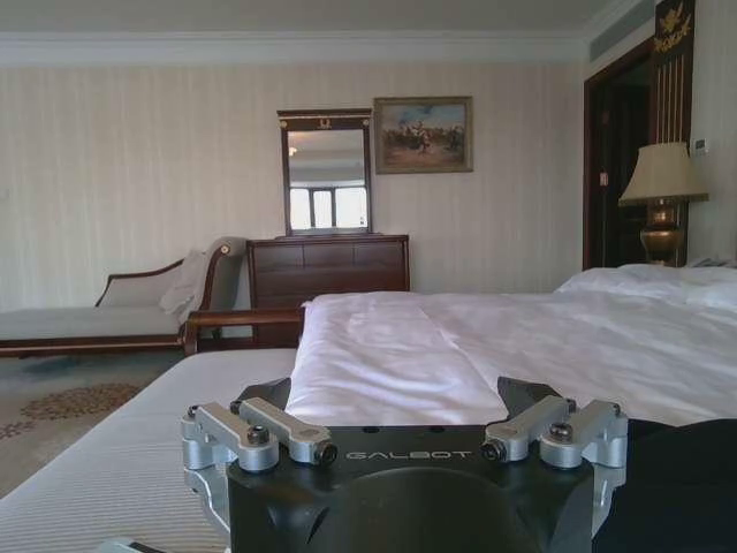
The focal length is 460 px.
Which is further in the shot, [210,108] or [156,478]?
[210,108]

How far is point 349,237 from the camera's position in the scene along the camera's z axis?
326.5cm

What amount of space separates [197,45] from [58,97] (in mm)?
1155

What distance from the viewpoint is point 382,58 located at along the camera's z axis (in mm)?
3634

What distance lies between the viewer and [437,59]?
3.66 meters

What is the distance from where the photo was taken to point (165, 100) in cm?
355.9

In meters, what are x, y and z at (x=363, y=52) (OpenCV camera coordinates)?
(-0.062, -1.848, 3.621)

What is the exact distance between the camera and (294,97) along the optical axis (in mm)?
3618

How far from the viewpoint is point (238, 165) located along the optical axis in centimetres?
363.7

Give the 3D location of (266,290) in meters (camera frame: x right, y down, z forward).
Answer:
(-0.747, 0.055, 3.253)

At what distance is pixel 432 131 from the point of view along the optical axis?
3699 millimetres

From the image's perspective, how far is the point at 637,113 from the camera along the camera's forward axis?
355.4 cm

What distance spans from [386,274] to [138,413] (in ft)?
7.69

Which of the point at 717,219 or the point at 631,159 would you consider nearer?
the point at 717,219

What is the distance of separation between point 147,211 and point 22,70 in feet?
4.58

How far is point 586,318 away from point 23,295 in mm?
4154

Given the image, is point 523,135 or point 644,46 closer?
point 644,46

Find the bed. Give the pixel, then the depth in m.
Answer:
(461, 347), 0.858 m
